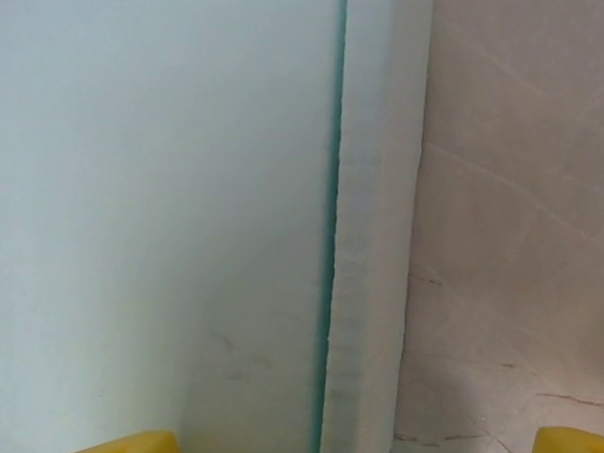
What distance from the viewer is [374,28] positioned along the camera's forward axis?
0.077m

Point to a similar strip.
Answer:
[372, 271]

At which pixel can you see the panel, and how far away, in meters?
(126, 204), 0.100 meters

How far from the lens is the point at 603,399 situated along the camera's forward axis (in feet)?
0.337

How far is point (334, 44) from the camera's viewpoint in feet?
0.262

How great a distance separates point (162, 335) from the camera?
3.80 inches

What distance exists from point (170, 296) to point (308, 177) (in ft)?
0.113

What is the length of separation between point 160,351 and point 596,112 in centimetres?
9.5

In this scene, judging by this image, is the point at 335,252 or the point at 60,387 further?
the point at 60,387

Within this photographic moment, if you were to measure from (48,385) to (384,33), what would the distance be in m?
0.096

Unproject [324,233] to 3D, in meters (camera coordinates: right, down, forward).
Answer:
(0.004, 0.001, 0.082)

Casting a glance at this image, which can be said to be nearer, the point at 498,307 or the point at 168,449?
the point at 168,449

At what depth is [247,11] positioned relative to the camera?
0.087m

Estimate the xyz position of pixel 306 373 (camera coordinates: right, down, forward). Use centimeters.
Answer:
(0.1, 2.4, 8.4)

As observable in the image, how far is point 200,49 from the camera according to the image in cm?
9.1

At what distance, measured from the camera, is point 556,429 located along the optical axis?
81 mm

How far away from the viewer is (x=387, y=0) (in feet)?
0.251

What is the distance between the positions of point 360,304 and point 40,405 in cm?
7.7
